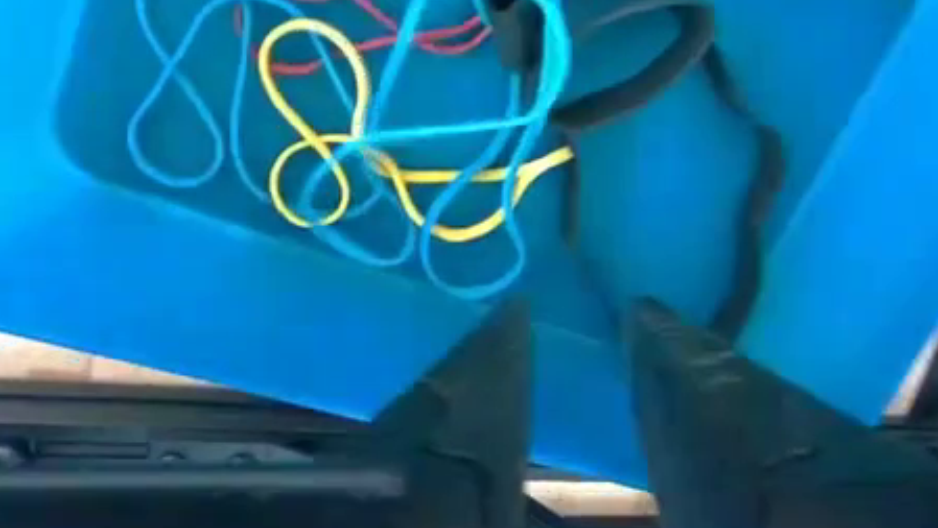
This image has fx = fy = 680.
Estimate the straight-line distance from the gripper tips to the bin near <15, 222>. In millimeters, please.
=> Measured at the fingertips, my distance to the bin near <15, 222> is 147mm.
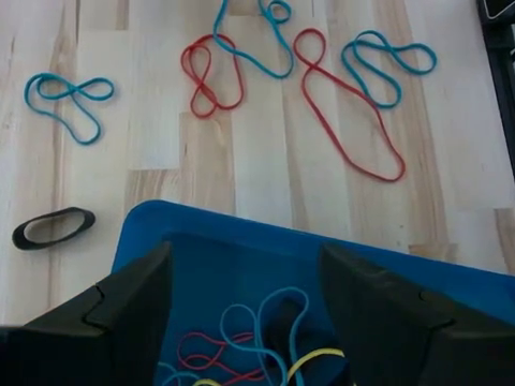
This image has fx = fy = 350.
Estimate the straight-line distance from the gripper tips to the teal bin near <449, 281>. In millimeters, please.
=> Measured at the fingertips, my distance to the teal bin near <449, 281> is 197mm.
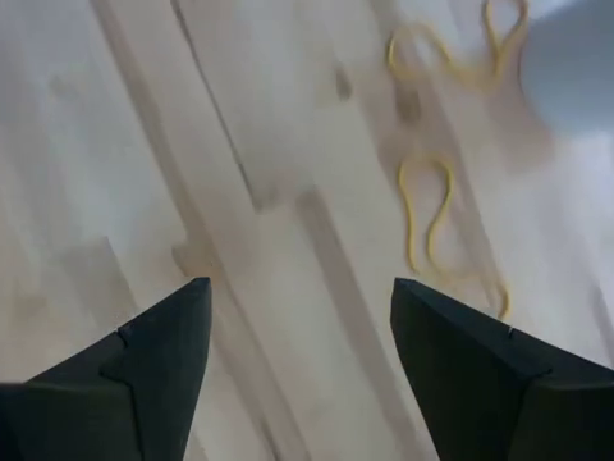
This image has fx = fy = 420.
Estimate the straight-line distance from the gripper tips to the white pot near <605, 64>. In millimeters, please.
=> Measured at the fingertips, my distance to the white pot near <605, 64> is 246mm.
